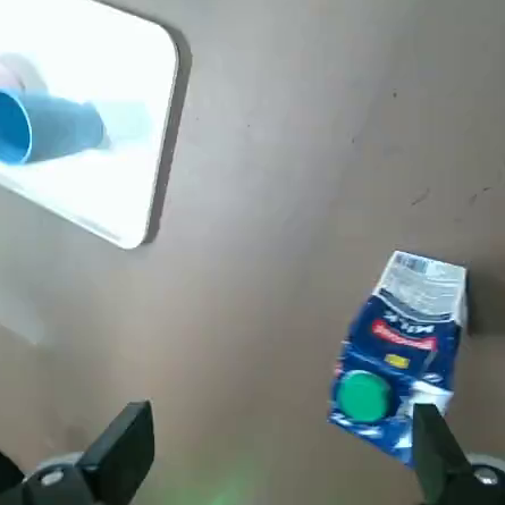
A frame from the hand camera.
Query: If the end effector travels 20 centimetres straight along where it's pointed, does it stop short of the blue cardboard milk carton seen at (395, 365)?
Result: no
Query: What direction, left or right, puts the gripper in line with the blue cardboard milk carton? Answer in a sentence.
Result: To grasp the blue cardboard milk carton, the jaws have to slide right.
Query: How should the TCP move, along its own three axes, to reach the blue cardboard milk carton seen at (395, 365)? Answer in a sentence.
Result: Move the gripper 6.1 centimetres to the right, 2.8 centimetres down and 11.4 centimetres forward.
